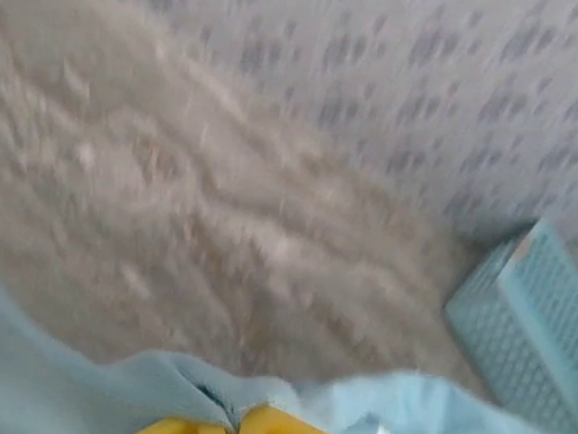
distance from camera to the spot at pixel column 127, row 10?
585 mm
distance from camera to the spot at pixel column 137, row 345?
452 mm
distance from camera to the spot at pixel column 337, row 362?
595 mm
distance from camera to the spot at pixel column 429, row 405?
382 mm
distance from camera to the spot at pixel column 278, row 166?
648 mm
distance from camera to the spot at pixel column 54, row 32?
511 mm
